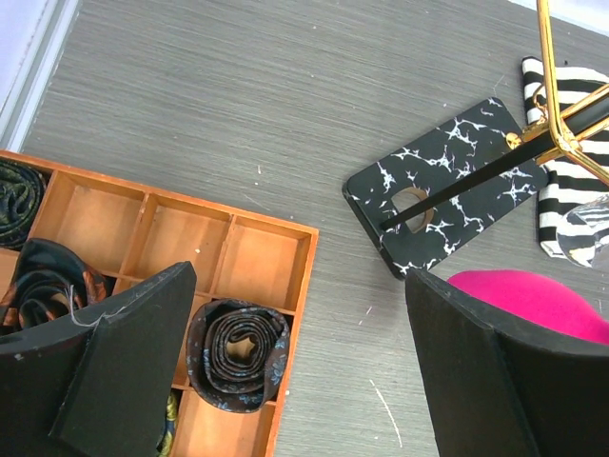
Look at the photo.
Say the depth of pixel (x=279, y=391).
34.2 centimeters

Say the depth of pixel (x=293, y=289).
39.8 centimeters

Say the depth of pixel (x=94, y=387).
7.8 centimeters

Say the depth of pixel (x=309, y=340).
40.5 centimeters

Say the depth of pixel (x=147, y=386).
10.5 centimeters

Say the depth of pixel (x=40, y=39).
41.2 centimeters

